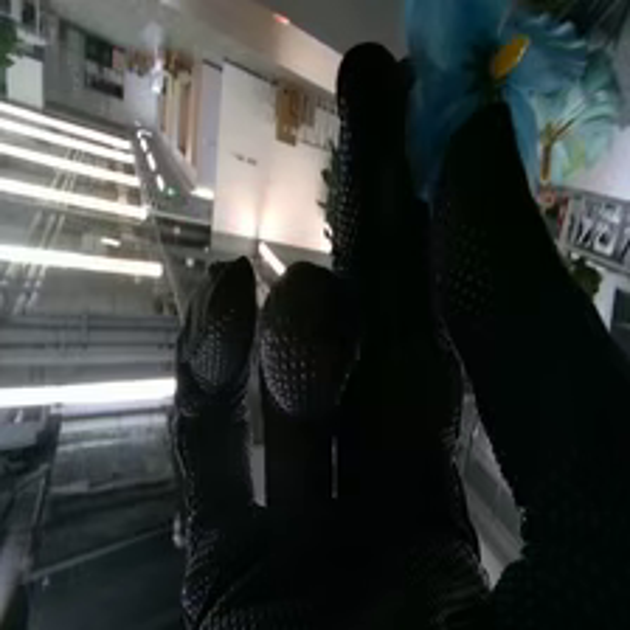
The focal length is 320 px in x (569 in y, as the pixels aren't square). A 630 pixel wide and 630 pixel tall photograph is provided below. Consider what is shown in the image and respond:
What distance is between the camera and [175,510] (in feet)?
8.72

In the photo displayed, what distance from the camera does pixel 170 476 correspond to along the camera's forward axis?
281.9 centimetres

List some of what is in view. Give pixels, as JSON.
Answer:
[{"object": "blue flower", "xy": [457, 77]}]
